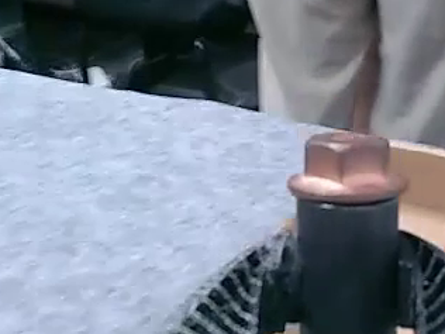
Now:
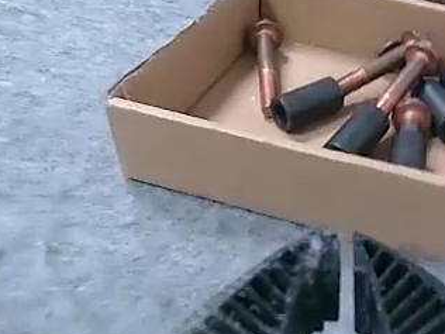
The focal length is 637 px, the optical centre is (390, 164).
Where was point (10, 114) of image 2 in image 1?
[139, 292]
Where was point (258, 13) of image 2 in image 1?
hidden
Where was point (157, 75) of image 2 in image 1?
hidden
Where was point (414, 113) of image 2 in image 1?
out of view
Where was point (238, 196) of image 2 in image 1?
out of view
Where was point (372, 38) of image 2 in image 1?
out of view
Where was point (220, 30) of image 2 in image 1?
hidden
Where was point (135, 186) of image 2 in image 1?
out of view
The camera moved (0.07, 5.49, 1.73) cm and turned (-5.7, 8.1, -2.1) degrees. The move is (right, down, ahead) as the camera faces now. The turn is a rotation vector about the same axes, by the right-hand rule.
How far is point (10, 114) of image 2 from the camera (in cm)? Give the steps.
Same point in image 1: (139, 292)
Lens distortion: small
Corrected for the turn = (139, 292) rotated by (5.7, -8.1, 2.1) degrees = (29, 222)
Parallax in y = 222 - 114 = 108 px
Pixels from centre = 222 - 164 = 58 px
Depth = (focal length * move down - pixels from centre * move ahead) / parallax = (637 * 5.49 - 58 * 1.73) / 108 = (3497.13 - 100.34) / 108 = 3396.79 / 108 = 31.5 cm
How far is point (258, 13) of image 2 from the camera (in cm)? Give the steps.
Same point in image 1: hidden, so can't triangulate
Estimated depth: about 38.2 cm
